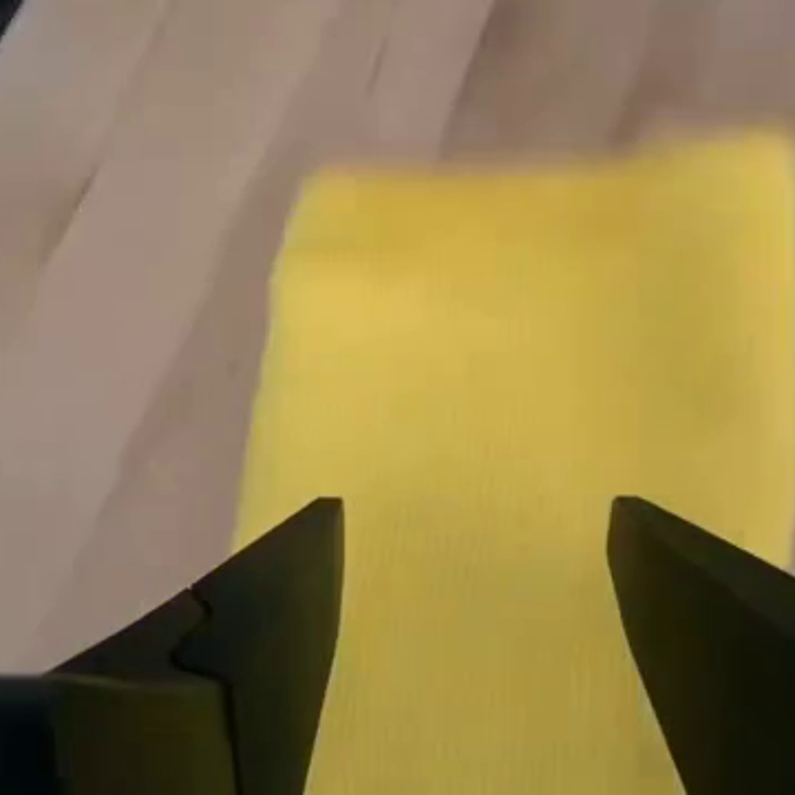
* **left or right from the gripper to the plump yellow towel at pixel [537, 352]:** right
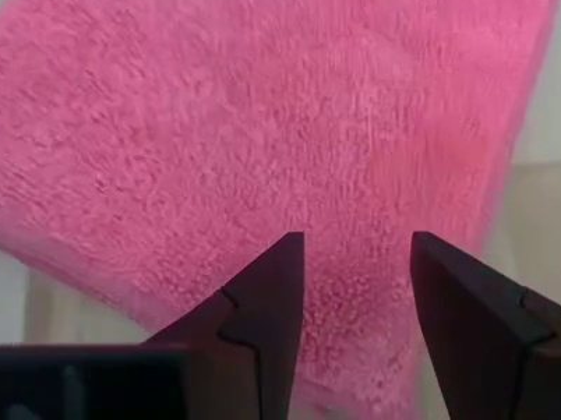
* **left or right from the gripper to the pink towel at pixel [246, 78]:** left
